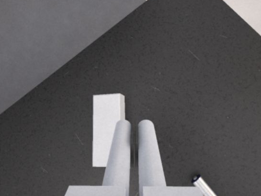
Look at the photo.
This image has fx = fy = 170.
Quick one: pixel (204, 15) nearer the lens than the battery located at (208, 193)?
No.
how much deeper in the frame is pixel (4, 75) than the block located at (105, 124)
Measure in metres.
0.245 m.
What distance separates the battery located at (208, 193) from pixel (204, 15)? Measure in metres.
0.219 m.
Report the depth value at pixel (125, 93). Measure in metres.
0.236 m.
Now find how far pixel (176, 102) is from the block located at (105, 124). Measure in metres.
0.095 m.
